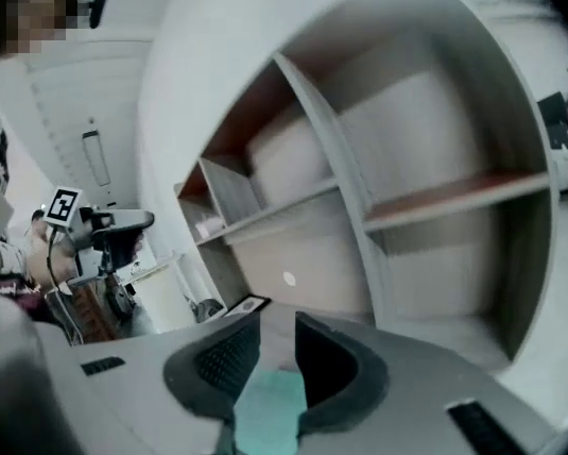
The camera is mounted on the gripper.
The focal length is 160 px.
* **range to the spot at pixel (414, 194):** 8.9 inches
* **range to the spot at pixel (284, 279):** 20.9 inches
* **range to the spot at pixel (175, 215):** 42.3 inches
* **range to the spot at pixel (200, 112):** 20.1 inches
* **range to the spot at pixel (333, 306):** 17.1 inches
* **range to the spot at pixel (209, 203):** 26.4 inches
